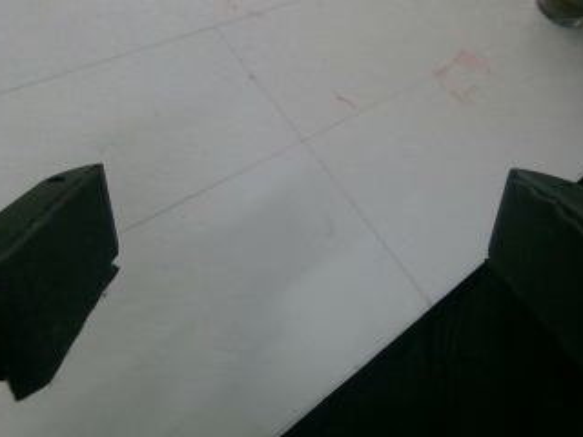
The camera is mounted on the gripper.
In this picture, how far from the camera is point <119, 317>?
It's 6.2 in away.
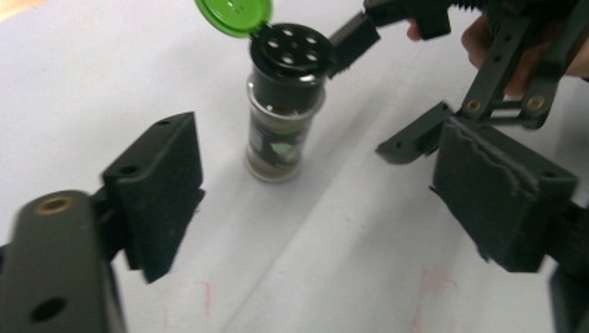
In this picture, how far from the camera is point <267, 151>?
It's 7.7 in away.
